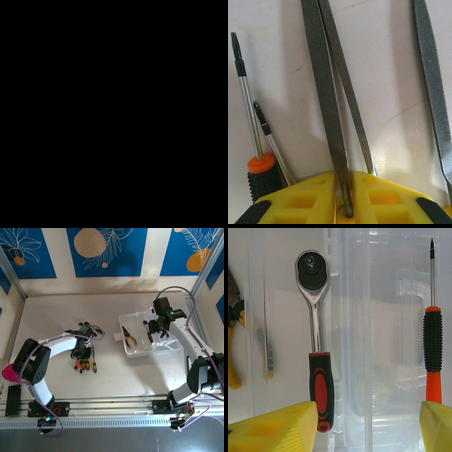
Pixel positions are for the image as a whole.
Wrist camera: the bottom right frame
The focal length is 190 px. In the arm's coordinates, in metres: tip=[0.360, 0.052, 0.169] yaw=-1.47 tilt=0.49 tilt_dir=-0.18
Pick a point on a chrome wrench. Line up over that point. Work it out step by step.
Chrome wrench: at (314, 324)
Spot straight below the gripper: (351, 369)
Error right in the image ≈ -0.035 m
Error up in the image ≈ 0.049 m
Image right, in the arm's axes = (cos(yaw), sin(yaw)) = (cos(-1.47), sin(-1.47)) = (0.101, -0.995)
Image up, in the arm's axes = (-sin(yaw), cos(yaw)) = (0.995, 0.101)
Move = error right × image right + error up × image up = -0.035 × (0.101, -0.995) + 0.049 × (0.995, 0.101) = (0.045, 0.040) m
Target = tip + move = (0.360, 0.052) + (0.045, 0.040) = (0.405, 0.092) m
Distance to move = √(0.045² + 0.040²) = 0.060 m
Lined up before the move (within 0.02 m)? 0.060 ≥ 0.02, so no
